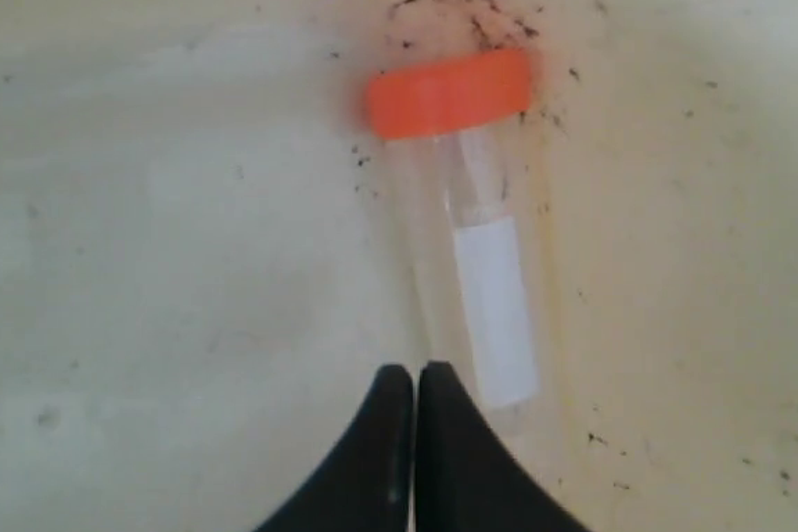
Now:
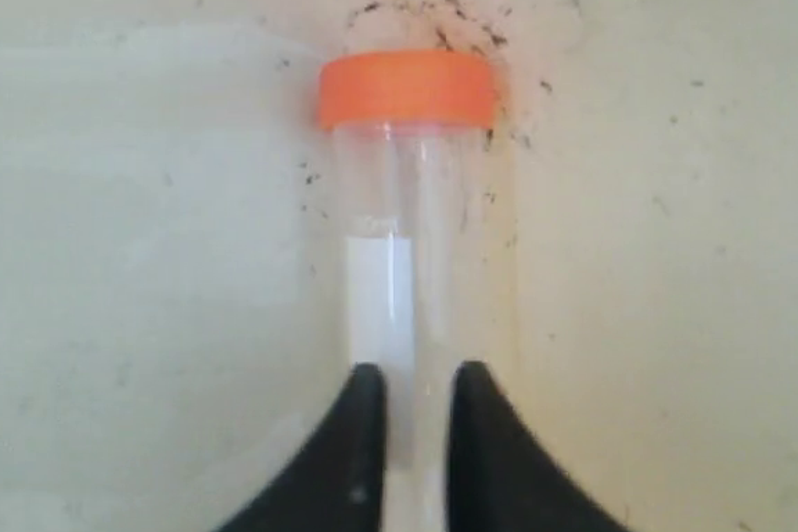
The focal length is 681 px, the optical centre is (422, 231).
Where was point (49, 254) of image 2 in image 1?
[166, 182]
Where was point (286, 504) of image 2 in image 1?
on the gripper
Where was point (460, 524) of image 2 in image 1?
on the gripper
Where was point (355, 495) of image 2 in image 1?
on the gripper
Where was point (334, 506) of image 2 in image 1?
on the gripper
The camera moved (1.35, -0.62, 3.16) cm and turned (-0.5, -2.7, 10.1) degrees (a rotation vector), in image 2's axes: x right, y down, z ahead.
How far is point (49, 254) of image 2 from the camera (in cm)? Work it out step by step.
Same point in image 1: (166, 182)
Lens distortion: small
With the camera's turn undone = (166, 182) rotated by (0.5, 2.7, -10.1) degrees = (197, 219)
Disparity in x = 197 - 49 = 148 px
Pixels from centre = 197 - 422 = -225 px
Depth = (focal length · move right - pixels from centre · move ahead) / disparity = (681 · 1.35 - (-225) · 3.16) / 148 = (919.35 - (-711)) / 148 = 1630.35 / 148 = 11.0 cm
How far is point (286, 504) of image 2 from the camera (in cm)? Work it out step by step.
Same point in image 1: it moves with the camera, so can't triangulate
Depth by eye ≈ 7.4 cm
